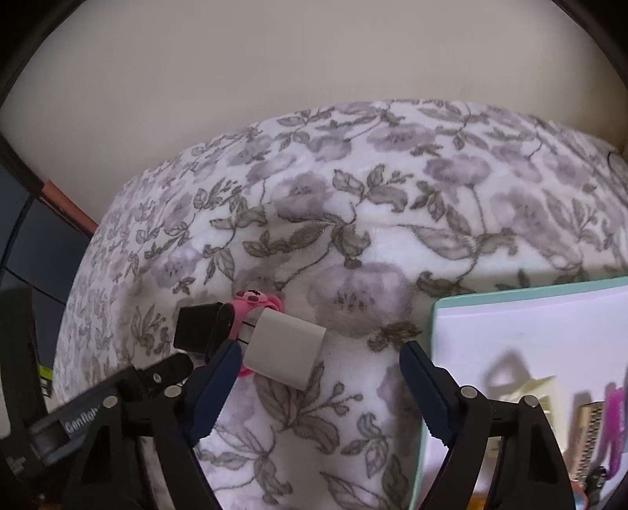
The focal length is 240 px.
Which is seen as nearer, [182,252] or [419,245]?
[419,245]

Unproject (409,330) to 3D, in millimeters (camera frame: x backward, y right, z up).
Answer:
(-146, 58, -35)

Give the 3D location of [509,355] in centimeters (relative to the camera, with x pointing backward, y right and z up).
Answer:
(-11.3, 12.2, -5.0)

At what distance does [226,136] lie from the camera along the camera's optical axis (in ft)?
1.203

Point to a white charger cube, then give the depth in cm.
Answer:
(284, 350), 13.8 cm

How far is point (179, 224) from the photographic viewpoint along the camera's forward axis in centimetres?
28.7

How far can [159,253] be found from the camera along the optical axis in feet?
0.913

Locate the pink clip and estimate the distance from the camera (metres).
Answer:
(251, 304), 0.147 metres

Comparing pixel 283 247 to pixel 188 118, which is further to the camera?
pixel 188 118

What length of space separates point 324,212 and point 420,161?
0.356ft

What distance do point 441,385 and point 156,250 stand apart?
35.4 centimetres

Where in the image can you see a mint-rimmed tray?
(431,317)

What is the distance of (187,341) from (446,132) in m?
0.329

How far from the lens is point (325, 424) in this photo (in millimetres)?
137

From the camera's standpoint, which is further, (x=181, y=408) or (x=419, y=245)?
(x=419, y=245)

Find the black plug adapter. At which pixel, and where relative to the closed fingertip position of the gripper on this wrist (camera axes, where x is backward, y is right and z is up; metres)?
[199, 328], offset (-0.035, -0.091, -0.002)

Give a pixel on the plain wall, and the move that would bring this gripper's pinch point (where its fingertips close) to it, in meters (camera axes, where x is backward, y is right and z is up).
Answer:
(275,70), offset (-0.139, -0.068, 0.356)

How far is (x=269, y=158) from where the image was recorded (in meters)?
0.278

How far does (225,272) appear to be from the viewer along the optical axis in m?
0.217

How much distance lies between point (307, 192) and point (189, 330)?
164 millimetres

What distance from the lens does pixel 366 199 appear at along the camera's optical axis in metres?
0.198

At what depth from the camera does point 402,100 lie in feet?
0.841
